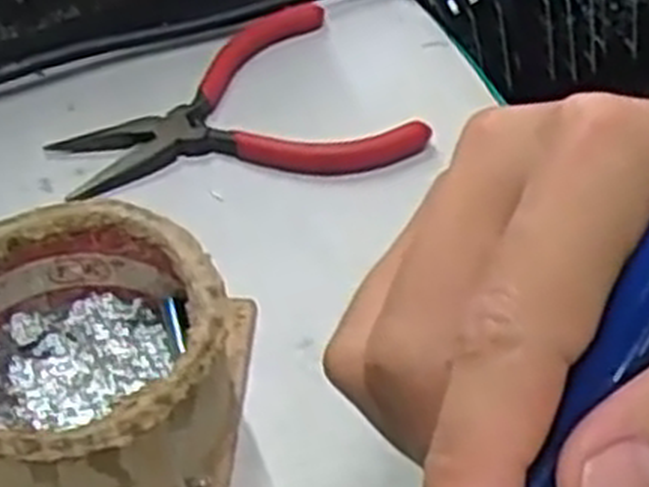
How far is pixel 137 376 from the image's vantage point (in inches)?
11.45

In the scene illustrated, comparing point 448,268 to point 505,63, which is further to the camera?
point 505,63

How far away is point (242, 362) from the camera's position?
0.309 m

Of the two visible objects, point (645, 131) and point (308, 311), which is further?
point (308, 311)

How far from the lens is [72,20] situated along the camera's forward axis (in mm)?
403

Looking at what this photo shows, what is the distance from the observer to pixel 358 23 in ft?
1.394

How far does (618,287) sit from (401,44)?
0.246 metres

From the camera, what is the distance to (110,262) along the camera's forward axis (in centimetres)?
31.1

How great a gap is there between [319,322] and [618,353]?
14.8 centimetres

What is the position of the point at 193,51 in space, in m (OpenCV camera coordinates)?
(-0.052, -0.075, 0.416)

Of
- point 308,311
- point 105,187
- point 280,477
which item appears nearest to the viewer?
point 280,477

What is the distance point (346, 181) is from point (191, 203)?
2.11 inches

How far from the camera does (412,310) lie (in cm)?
20.5

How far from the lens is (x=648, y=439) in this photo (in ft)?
0.576

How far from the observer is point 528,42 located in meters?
0.668

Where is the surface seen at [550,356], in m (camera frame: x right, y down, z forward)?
(0.038, 0.019, 0.180)

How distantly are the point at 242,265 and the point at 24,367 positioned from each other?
0.077m

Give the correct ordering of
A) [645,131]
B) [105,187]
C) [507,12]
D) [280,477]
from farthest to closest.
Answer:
1. [507,12]
2. [105,187]
3. [280,477]
4. [645,131]

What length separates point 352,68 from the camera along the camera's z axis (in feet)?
1.349

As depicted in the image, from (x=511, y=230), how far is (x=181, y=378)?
95mm

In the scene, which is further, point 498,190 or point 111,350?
point 111,350

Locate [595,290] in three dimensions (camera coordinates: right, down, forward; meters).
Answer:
(0.047, 0.008, 0.186)
